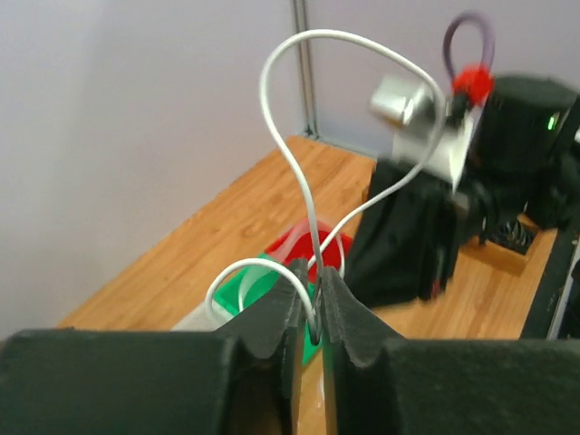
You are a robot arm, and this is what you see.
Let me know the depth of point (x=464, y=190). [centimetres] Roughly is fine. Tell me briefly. Judging by eye, point (x=464, y=190) is 29 cm from the camera.
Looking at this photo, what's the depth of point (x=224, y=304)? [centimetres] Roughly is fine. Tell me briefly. The distance from the camera to point (x=224, y=304) is 64 cm.
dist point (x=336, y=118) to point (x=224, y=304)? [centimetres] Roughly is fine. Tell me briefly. Point (x=336, y=118) and point (x=224, y=304) sit about 67 cm from each other.
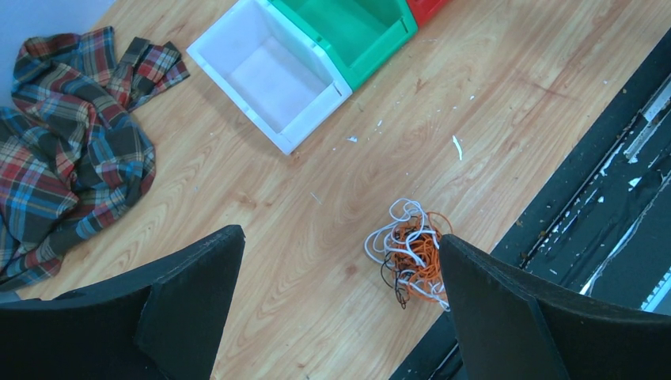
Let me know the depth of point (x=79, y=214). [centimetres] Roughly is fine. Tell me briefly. Judging by eye, point (x=79, y=214) is 48 cm from the camera.
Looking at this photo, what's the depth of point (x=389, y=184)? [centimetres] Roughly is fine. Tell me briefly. The distance from the camera to point (x=389, y=184) is 44 cm.
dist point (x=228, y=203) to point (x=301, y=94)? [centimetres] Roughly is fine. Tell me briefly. Point (x=228, y=203) and point (x=301, y=94) sit about 18 cm from each other.
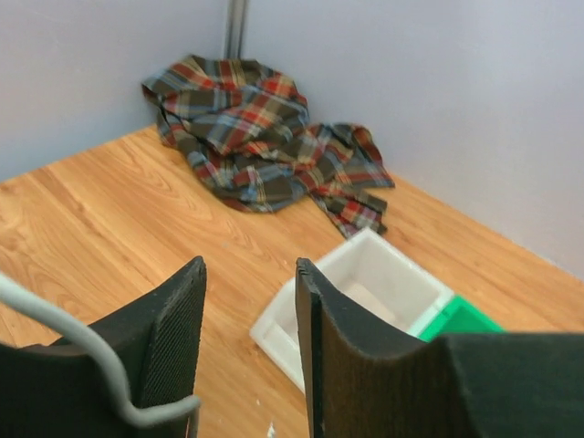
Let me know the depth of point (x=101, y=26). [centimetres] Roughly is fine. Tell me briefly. Judging by eye, point (x=101, y=26) is 56 cm from the camera.
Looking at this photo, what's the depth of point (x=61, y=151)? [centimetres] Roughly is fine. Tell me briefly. The distance from the camera to point (x=61, y=151) is 61 cm.
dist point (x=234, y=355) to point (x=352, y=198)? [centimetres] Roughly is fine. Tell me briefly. Point (x=234, y=355) and point (x=352, y=198) sit about 31 cm from each other.
